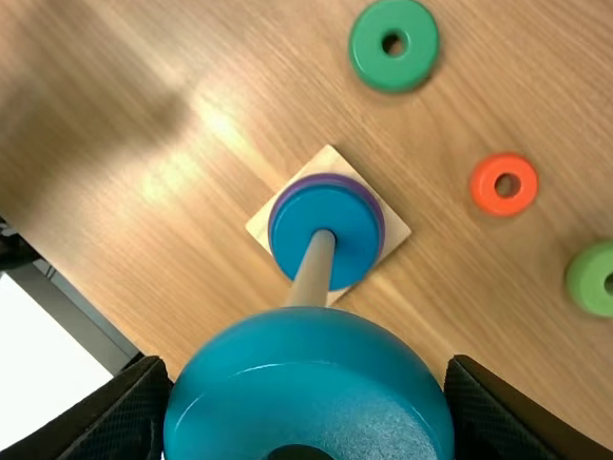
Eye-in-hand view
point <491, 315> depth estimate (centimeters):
31
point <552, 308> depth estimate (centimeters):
30
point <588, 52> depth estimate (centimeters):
27
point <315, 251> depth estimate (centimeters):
21
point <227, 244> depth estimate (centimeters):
31
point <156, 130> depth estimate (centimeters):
30
